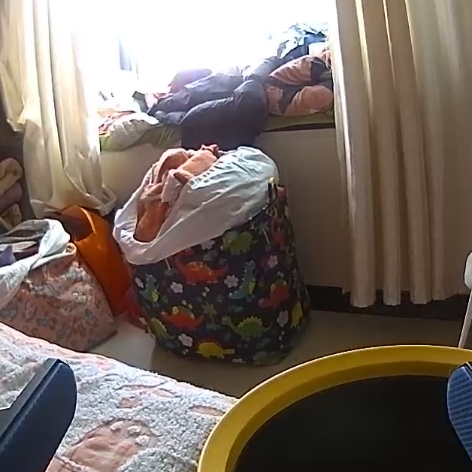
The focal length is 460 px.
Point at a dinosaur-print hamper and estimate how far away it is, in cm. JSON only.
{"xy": [229, 296], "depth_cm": 123.4}
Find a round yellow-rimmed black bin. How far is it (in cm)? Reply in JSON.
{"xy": [342, 442], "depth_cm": 36.7}
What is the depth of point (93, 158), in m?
1.783
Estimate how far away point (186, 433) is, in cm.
35.3
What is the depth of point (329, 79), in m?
1.406
